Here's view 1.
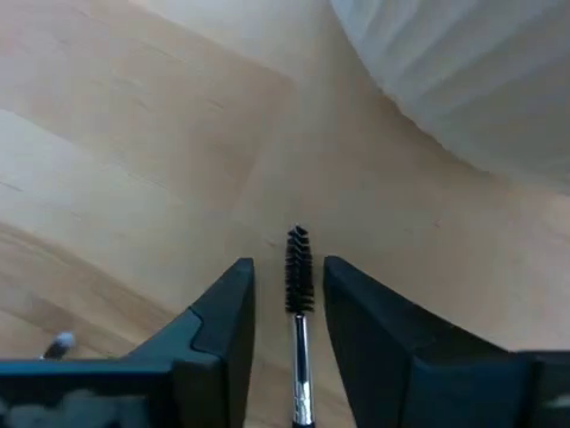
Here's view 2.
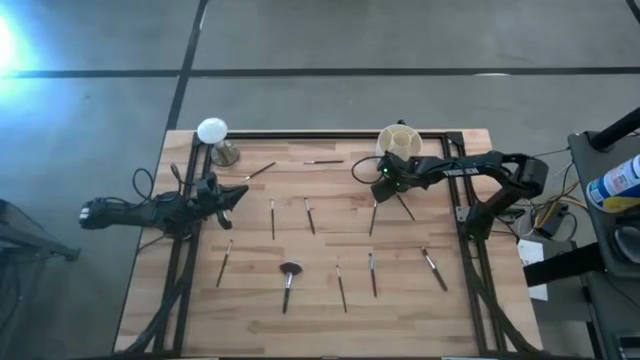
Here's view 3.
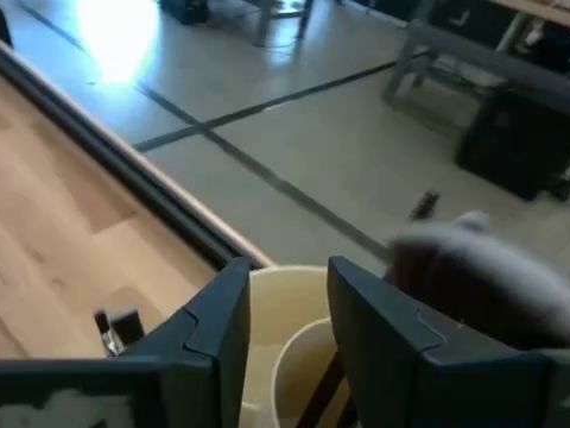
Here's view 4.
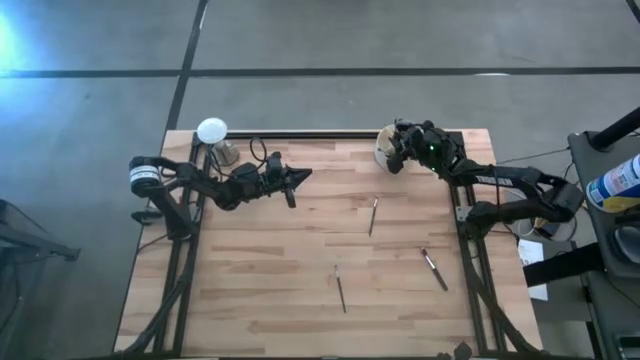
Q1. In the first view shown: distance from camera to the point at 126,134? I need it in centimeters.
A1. 10.4 cm

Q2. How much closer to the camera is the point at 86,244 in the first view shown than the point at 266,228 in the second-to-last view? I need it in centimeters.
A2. 148.8 cm

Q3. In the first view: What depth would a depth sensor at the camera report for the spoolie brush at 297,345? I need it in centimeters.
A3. 10.7 cm

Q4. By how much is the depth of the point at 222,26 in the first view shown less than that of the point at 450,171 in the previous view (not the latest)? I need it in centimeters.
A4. 218.5 cm

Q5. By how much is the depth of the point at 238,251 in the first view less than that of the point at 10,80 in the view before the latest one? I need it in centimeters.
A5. 30.8 cm

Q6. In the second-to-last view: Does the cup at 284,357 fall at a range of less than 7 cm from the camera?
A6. no

